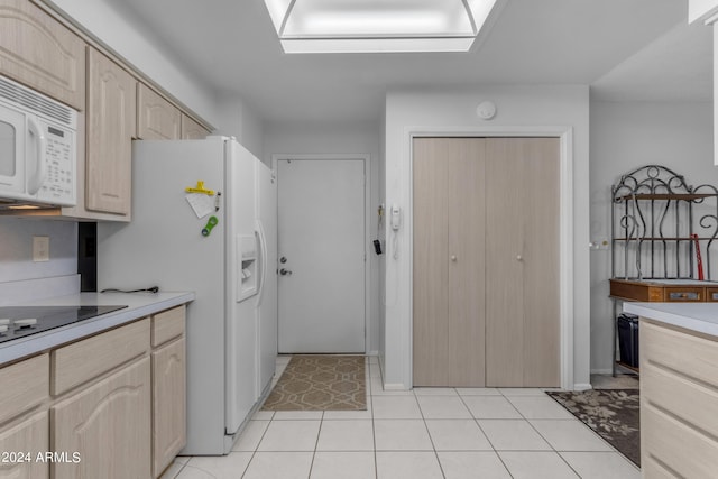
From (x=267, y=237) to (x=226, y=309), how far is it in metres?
0.87

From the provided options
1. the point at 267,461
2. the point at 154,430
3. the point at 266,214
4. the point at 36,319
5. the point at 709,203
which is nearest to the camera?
the point at 36,319

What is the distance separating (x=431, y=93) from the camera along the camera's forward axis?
305 centimetres

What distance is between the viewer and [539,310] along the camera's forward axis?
306 cm

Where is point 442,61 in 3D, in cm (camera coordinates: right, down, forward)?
(57, -121, 262)

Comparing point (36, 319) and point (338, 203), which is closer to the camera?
point (36, 319)

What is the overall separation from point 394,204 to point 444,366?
135cm

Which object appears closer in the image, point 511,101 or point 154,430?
point 154,430

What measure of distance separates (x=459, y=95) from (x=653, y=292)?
205 centimetres

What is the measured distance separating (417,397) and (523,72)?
251cm

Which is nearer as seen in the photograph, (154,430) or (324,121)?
(154,430)

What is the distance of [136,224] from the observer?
2.08m

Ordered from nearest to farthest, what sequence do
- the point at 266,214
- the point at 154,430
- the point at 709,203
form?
the point at 154,430
the point at 266,214
the point at 709,203

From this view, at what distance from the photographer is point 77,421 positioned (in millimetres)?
1273

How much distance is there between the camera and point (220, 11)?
2.05 m

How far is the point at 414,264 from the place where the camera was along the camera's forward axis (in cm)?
309

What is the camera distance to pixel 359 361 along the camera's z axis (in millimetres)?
3797

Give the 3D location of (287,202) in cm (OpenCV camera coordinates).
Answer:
(-75, -39, 407)

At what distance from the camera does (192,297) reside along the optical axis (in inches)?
81.1

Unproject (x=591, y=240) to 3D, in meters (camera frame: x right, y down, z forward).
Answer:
(2.04, 0.01, 3.40)

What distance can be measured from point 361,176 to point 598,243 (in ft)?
7.50

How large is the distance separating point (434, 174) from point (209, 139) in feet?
5.60

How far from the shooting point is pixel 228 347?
2098mm
